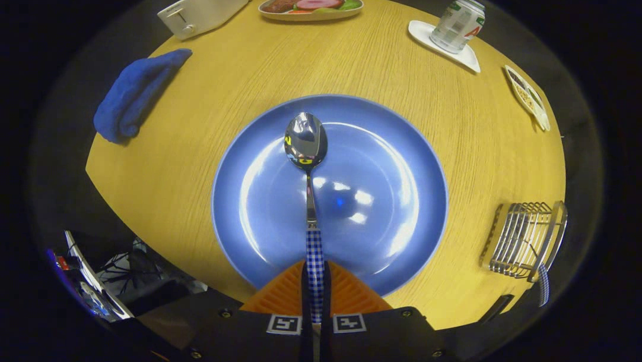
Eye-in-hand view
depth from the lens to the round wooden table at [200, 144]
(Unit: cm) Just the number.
18.1
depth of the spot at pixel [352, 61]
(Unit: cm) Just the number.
19.0
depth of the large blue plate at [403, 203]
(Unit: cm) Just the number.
15.9
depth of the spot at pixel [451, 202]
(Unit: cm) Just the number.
16.4
